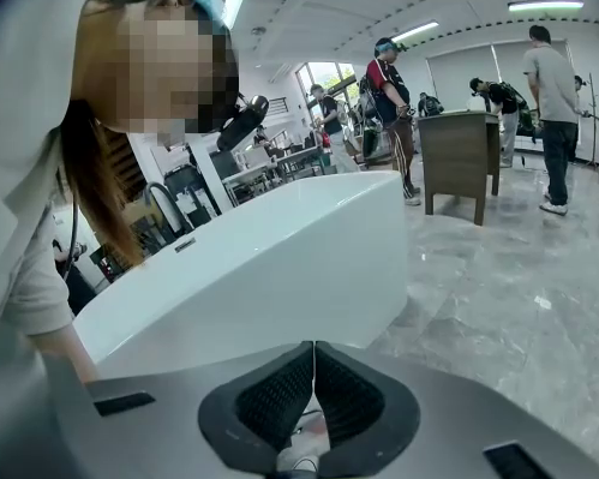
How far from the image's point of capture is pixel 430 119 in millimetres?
895

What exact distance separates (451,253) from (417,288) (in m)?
0.350

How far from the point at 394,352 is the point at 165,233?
3275 mm

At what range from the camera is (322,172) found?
3.375 metres

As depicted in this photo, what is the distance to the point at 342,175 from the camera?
2.380 feet

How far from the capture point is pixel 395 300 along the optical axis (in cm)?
63.0

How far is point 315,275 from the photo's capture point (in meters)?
0.393

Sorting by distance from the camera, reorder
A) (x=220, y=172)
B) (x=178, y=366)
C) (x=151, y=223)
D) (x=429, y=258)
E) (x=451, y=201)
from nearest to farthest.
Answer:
(x=178, y=366) → (x=429, y=258) → (x=451, y=201) → (x=151, y=223) → (x=220, y=172)

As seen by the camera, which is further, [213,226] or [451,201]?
[451,201]

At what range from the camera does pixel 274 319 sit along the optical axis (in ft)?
1.197

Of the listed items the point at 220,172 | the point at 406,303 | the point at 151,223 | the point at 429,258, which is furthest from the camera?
the point at 220,172

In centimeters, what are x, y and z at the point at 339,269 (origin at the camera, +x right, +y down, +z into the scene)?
(9.7, 7.3, 42.8)

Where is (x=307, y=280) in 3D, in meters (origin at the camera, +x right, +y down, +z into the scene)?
(0.018, 0.090, 0.387)

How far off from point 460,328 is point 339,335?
49.7 centimetres

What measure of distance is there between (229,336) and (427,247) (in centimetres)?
112.7

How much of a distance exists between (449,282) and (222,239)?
1135mm

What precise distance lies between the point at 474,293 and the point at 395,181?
2.129 feet

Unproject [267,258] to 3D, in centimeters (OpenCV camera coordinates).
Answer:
(-6.0, 3.5, 32.8)

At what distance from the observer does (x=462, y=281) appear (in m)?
0.646

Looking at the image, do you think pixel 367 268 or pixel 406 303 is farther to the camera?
pixel 406 303

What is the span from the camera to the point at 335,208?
0.382 m

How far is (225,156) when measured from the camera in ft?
9.249

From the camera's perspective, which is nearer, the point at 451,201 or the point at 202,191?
the point at 451,201
